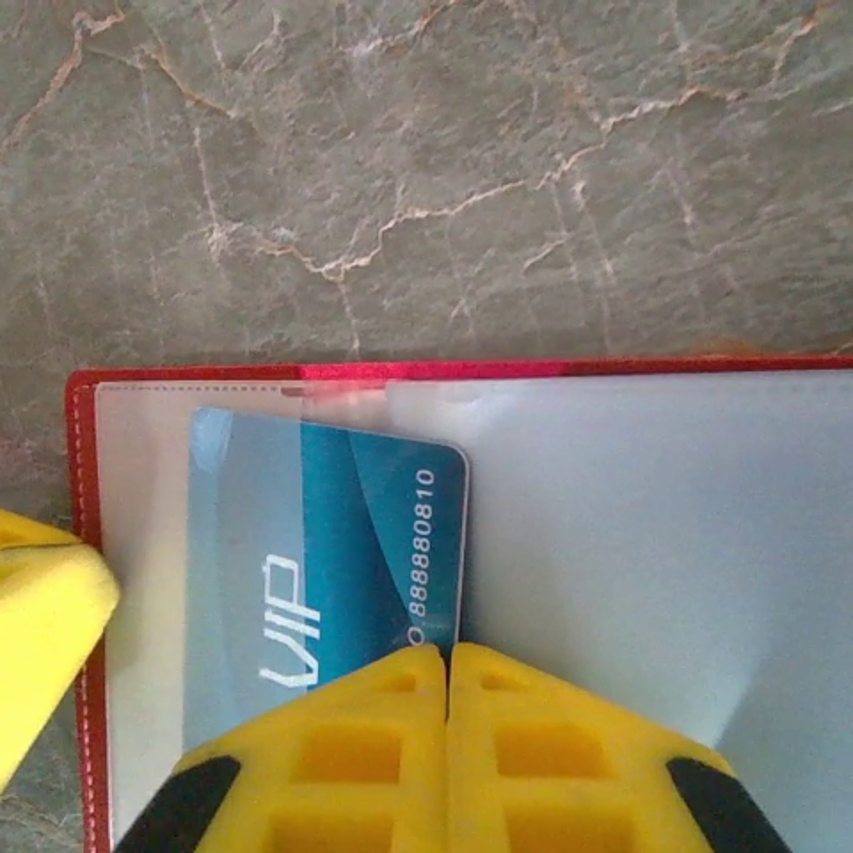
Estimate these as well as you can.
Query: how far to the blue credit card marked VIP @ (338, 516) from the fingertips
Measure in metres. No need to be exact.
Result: 0.03 metres.
